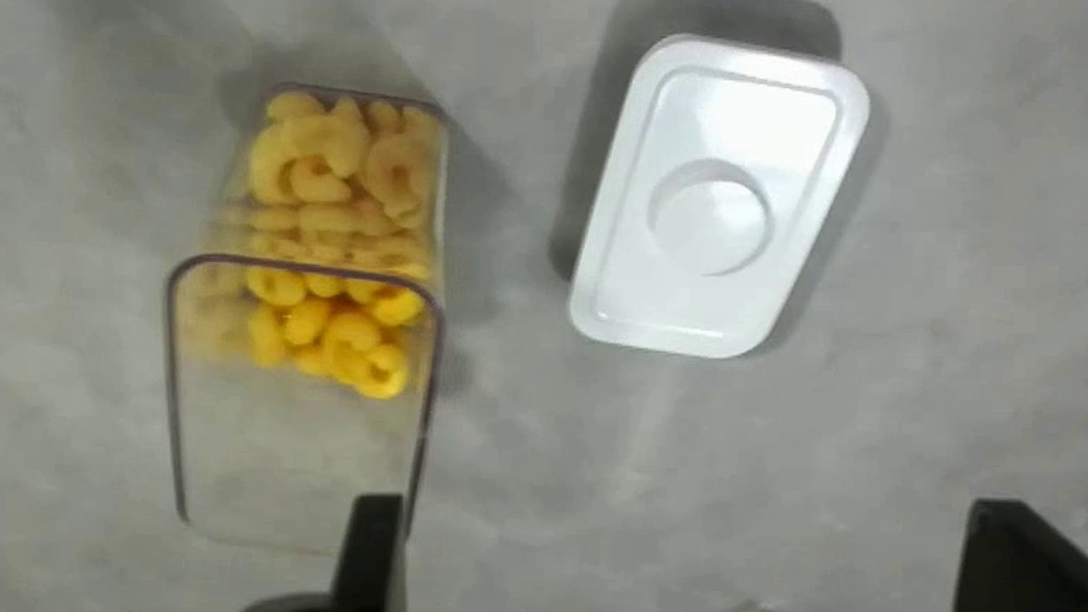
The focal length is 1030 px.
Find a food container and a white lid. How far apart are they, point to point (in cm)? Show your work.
Food container: at (333, 199), depth ~ 46.4 cm
White lid: at (744, 115), depth ~ 45.6 cm
Difference in the image plane ~ 18.7 cm
Depth difference = 46.4 - 45.6 = 0.8 cm
Total distance = sqrt(difference in the image plane**2 + depth difference**2) = sqrt(18.7**2 + 0.8**2) = 18.7 cm
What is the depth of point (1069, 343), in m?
0.565
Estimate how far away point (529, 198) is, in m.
0.518
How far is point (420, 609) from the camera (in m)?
0.747
